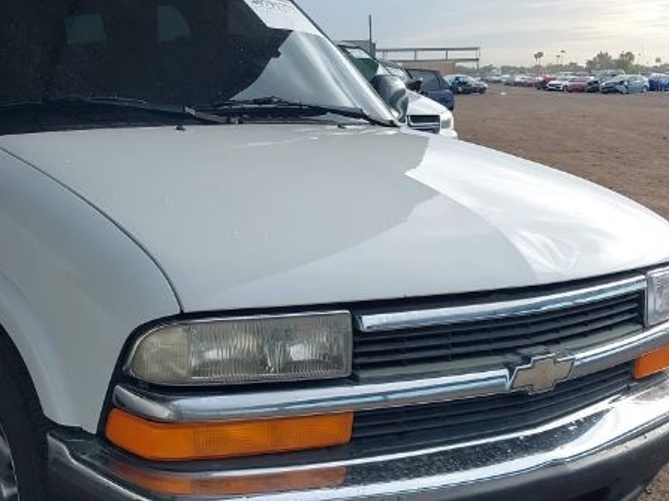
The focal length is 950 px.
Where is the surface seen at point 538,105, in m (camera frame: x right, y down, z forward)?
(9.21, -6.61, 45.07)

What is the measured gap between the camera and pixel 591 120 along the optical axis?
99.8ft

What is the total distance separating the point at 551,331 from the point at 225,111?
140 centimetres

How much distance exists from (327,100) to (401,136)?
36 centimetres

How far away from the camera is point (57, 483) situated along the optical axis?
6.65 ft

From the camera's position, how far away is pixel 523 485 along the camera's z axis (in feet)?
7.16

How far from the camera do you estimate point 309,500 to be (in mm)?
1949

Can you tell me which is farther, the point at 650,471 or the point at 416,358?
the point at 650,471

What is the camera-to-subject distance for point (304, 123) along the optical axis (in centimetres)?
339

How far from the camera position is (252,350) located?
1990 millimetres

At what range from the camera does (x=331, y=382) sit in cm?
205

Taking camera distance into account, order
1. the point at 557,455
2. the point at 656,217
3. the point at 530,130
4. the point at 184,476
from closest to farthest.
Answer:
1. the point at 184,476
2. the point at 557,455
3. the point at 656,217
4. the point at 530,130

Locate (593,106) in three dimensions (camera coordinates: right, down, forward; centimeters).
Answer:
(1110, -619, 4291)

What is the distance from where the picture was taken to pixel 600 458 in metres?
2.37

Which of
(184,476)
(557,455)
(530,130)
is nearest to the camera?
(184,476)

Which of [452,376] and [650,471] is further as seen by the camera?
[650,471]

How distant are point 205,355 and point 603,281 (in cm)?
112

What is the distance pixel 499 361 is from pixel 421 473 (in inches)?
13.6

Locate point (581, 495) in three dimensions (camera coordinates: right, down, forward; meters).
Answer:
(0.60, 0.60, 2.38)

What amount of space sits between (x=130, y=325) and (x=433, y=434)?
0.74 meters

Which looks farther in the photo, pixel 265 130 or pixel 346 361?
pixel 265 130

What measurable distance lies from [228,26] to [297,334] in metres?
1.94

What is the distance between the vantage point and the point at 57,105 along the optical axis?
293cm
